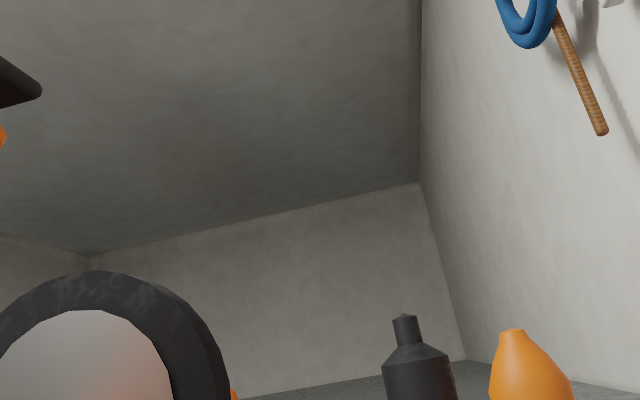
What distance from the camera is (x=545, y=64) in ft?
7.565

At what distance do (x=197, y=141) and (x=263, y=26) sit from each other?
2.724 meters

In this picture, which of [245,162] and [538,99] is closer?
[538,99]

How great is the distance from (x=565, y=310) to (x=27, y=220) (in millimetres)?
9611

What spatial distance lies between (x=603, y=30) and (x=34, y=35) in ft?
16.779

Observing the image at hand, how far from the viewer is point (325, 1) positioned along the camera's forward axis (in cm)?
500.7

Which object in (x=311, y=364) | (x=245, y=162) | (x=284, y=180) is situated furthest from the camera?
(x=311, y=364)

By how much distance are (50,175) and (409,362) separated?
300.86 inches

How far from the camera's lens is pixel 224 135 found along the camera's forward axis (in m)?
7.333

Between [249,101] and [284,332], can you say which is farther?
[284,332]

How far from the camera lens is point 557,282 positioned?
287.1cm

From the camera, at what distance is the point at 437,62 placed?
16.997 ft

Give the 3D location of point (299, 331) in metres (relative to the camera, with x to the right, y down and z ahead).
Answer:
(-0.457, 2.932, 10.363)

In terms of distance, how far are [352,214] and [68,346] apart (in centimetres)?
1009.2

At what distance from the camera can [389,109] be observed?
745.1 cm

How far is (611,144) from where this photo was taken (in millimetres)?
1851

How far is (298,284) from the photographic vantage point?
35.068 ft

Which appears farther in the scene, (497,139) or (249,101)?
(249,101)

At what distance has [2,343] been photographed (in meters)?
0.965

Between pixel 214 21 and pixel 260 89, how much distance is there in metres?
1.427

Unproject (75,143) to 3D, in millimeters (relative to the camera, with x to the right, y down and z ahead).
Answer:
(-3583, -828, 6812)

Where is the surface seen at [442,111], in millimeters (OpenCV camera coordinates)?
(1472, -1064, 5587)

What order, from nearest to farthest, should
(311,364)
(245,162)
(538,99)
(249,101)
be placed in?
(538,99) → (249,101) → (245,162) → (311,364)
